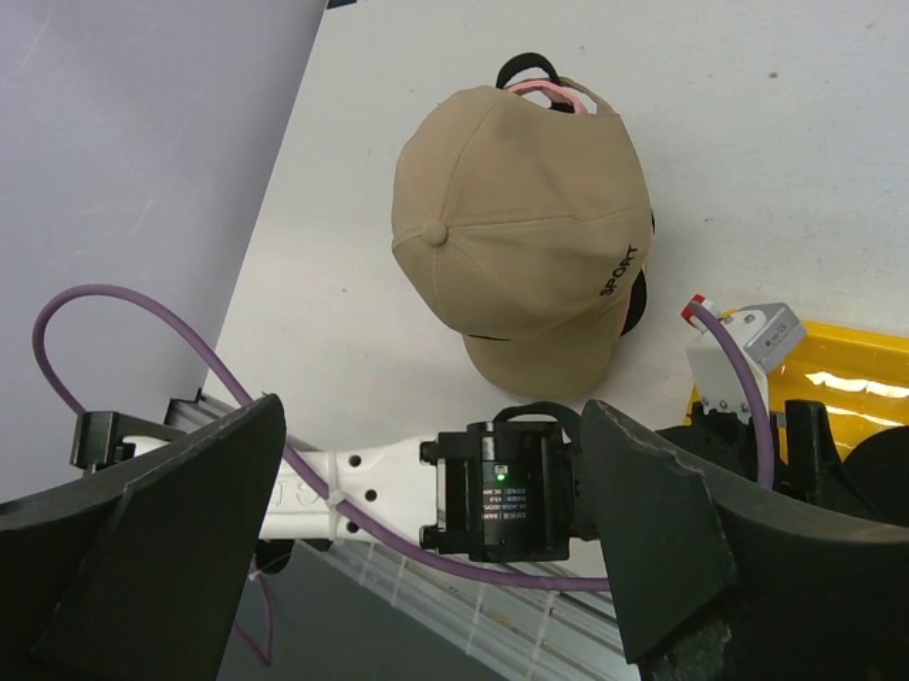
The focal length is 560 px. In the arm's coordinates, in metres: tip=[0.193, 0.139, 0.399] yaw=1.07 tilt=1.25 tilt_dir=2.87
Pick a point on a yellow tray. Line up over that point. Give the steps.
Yellow tray: at (850, 369)
Going straight down, the gripper lands at: (710, 482)
Error right in the picture ≈ 0.108 m
Error up in the picture ≈ 0.077 m
Picture right, in the arm's axes = (cos(yaw), sin(yaw)) = (cos(1.07), sin(1.07)) = (0.480, 0.877)
Picture up, in the arm's axes = (-sin(yaw), cos(yaw)) = (-0.877, 0.480)
Move = error right × picture right + error up × picture up = 0.108 × (0.480, 0.877) + 0.077 × (-0.877, 0.480) = (-0.016, 0.132) m
New position = tip + move = (0.193, 0.139) + (-0.016, 0.132) = (0.177, 0.271) m
Length of the move = √((-0.016)² + 0.132²) = 0.133 m
Already lined up (within 0.02 m)? 0.133 ≥ 0.02, so no
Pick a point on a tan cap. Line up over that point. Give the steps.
Tan cap: at (521, 227)
Going straight down, the gripper lands at: (710, 482)
Error right in the picture ≈ -0.051 m
Error up in the picture ≈ 0.143 m
Picture right, in the arm's axes = (cos(yaw), sin(yaw)) = (cos(1.07), sin(1.07)) = (0.480, 0.877)
Picture up, in the arm's axes = (-sin(yaw), cos(yaw)) = (-0.877, 0.480)
Move = error right × picture right + error up × picture up = -0.051 × (0.480, 0.877) + 0.143 × (-0.877, 0.480) = (-0.150, 0.024) m
New position = tip + move = (0.193, 0.139) + (-0.150, 0.024) = (0.043, 0.163) m
Length of the move = √((-0.150)² + 0.024²) = 0.152 m
Already lined up (within 0.02 m)? 0.152 ≥ 0.02, so no
